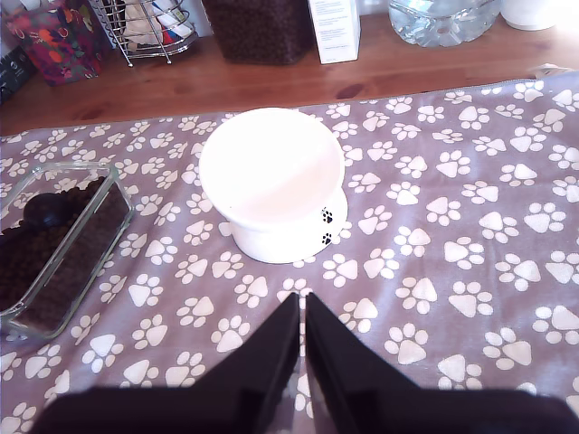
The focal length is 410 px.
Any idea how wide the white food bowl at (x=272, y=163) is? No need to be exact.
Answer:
My estimate is 12 centimeters.
